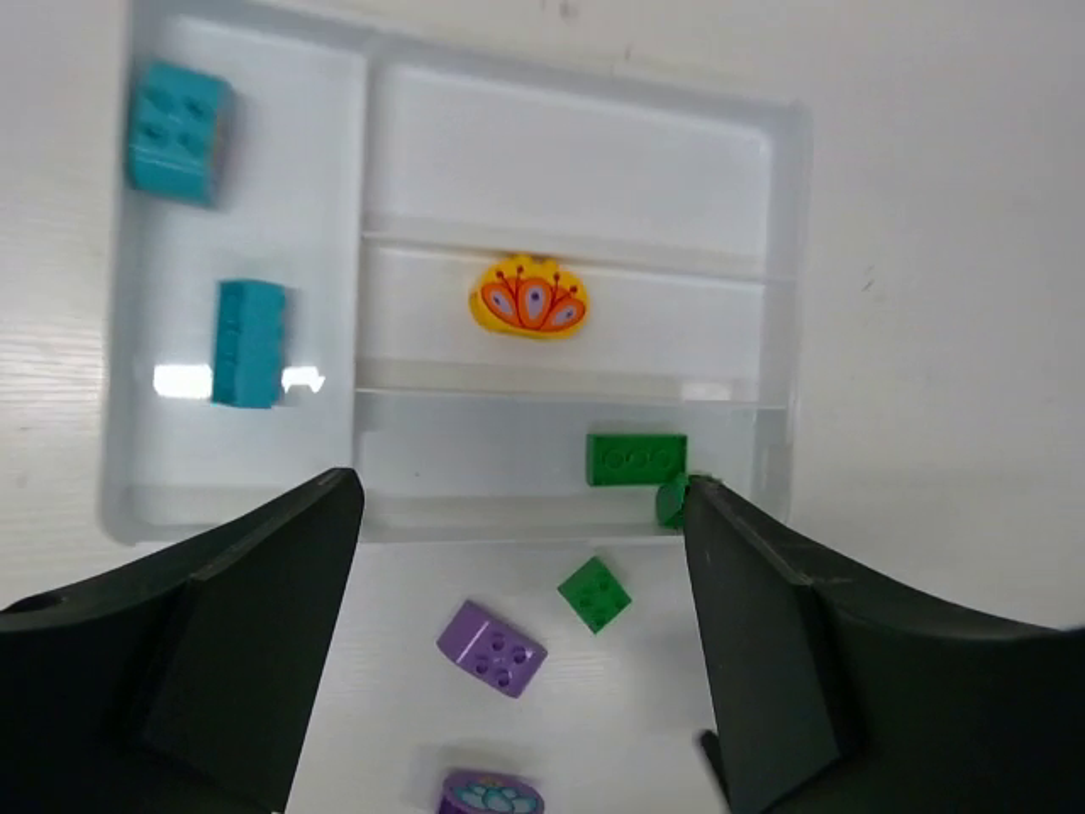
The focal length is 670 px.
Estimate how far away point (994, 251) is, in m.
0.50
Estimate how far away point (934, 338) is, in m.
0.49
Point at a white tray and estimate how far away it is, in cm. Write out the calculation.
Pixel: (397, 161)
Edge pixels: (117, 267), (796, 306)
Apparent span = sqrt((796 - 117)^2 + (306 - 267)^2) = 680 px
True span ≈ 38.3 cm
Depth = focal length * true span / apparent span = 670 * 38.3 / 680 = 37.7 cm
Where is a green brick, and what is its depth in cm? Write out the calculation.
Pixel: (594, 592)
Edge pixels: (577, 572), (614, 616)
Apparent span = sqrt((614 - 577)^2 + (616 - 572)^2) = 57 px
True span ≈ 3.5 cm
Depth = focal length * true span / apparent span = 670 * 3.5 / 57 = 41.1 cm
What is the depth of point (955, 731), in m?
0.06
